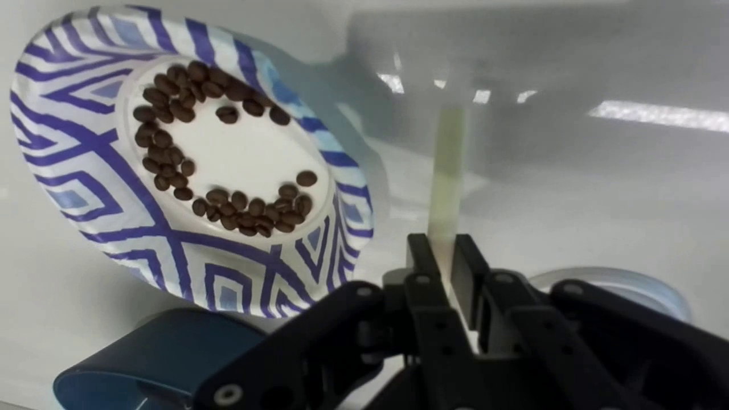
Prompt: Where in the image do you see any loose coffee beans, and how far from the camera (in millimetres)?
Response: (160, 155), 204 millimetres

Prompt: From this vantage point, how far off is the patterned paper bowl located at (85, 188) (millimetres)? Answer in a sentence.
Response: The patterned paper bowl located at (85, 188) has a depth from the camera of 194 millimetres.

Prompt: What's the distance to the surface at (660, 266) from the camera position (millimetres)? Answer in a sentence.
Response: The z-distance from the camera to the surface at (660, 266) is 186 millimetres.

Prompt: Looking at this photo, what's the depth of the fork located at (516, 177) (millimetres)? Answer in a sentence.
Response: I can't spot any fork.

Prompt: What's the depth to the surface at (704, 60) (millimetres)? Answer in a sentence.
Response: The camera is separated from the surface at (704, 60) by 130 millimetres.

